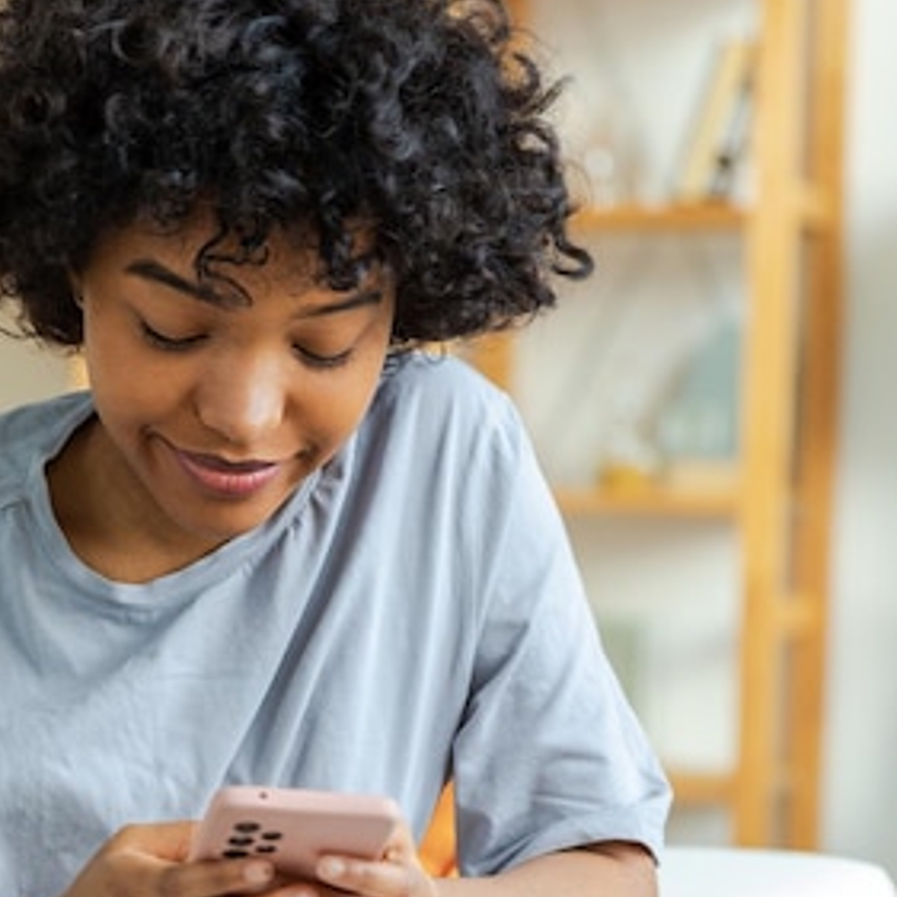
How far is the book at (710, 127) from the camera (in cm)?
395.5
